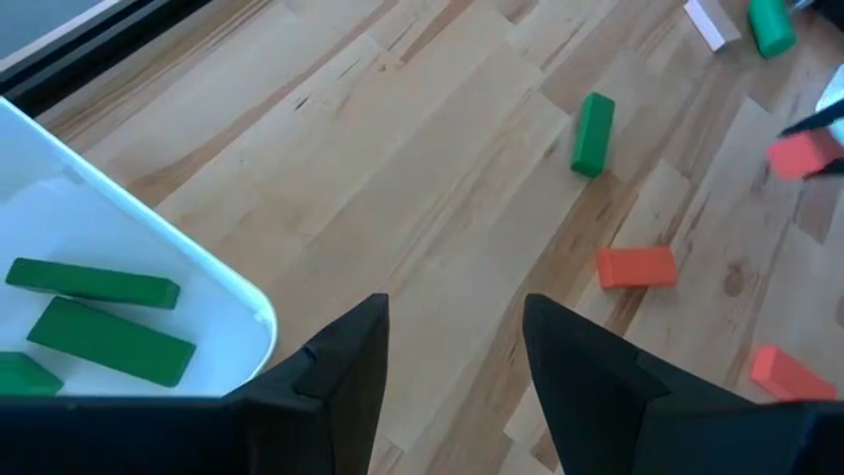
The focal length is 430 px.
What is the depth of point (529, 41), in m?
0.394
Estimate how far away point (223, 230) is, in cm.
27.8
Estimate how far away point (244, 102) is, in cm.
30.9
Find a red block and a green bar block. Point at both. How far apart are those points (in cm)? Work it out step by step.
Red block: pixel (801, 152), depth ≈ 32.1 cm
Green bar block: pixel (54, 277), depth ≈ 23.0 cm
Difference in the image plane ≈ 49.5 cm
Depth difference = 32.1 - 23.0 = 9.1 cm
Distance = √(difference in the image plane² + depth difference²) = √(49.5² + 9.1²) = 50.3 cm
